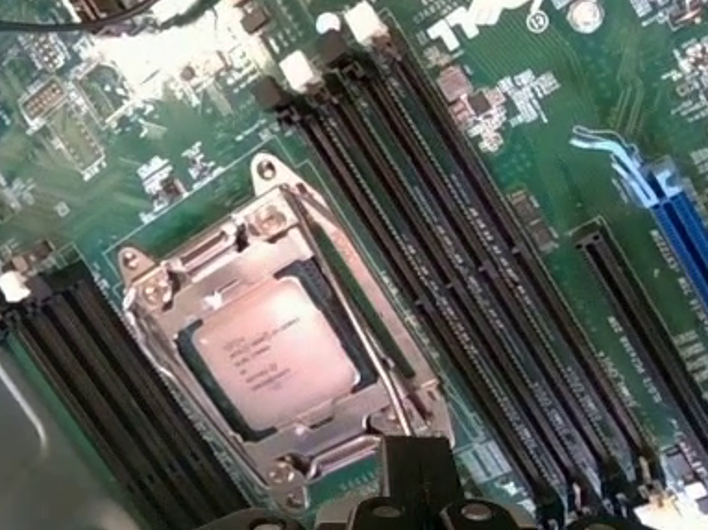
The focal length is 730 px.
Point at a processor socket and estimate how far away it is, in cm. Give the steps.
Pixel: (268, 318)
Edge pixels: (206, 232), (359, 458)
Apparent span = √((359 - 206)² + (458 - 232)²) = 273 px
Actual span ≈ 8.4 cm
Distance = focal length × actual span / apparent span = 730 × 8.4 / 273 = 22.5 cm
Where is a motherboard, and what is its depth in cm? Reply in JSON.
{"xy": [527, 143], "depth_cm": 19.0}
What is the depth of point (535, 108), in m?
0.187
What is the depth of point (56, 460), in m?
0.251
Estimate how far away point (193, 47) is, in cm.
20.5
